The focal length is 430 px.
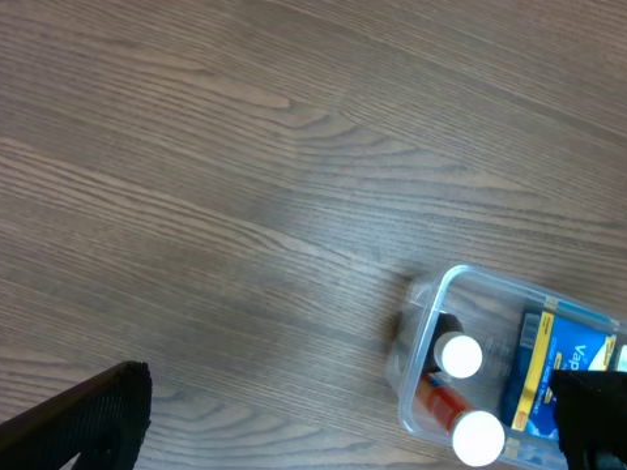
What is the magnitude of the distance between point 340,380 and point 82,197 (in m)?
0.281

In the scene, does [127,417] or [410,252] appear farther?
[410,252]

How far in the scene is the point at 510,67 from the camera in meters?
0.425

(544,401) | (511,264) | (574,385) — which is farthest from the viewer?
(511,264)

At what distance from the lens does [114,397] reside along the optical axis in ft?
0.280

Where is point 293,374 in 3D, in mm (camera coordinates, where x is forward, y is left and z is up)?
(391, 18, -127)

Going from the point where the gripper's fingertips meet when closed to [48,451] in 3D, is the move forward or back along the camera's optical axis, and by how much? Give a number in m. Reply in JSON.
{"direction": "back", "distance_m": 0.026}

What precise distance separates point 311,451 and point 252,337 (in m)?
0.118

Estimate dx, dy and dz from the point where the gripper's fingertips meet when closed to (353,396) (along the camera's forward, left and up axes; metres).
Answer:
(0.298, -0.030, -0.117)

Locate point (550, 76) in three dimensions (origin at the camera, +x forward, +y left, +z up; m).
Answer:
(0.428, -0.252, 0.169)

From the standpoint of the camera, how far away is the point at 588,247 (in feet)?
1.377

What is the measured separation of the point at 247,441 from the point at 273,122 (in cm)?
29.3

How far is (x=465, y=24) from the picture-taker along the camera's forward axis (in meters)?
0.424

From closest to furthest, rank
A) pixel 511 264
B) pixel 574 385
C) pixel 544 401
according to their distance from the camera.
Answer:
pixel 574 385 < pixel 544 401 < pixel 511 264

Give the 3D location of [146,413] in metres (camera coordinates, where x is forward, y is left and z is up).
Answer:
(0.100, 0.038, -0.041)

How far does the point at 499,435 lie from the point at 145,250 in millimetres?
316

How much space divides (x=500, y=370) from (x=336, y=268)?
194 mm

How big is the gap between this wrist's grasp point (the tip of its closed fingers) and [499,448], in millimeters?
221

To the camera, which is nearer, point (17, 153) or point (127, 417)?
point (127, 417)

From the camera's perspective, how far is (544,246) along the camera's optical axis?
16.38 inches

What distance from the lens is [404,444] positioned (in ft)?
1.292

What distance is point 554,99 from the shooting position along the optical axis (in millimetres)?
427

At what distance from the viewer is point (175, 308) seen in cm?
38.7

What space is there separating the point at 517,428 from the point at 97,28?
53.0cm

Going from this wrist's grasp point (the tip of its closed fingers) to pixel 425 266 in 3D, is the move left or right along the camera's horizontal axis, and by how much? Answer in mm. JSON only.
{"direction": "right", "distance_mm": 101}

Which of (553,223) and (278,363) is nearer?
(278,363)

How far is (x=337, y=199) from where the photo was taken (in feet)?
1.323
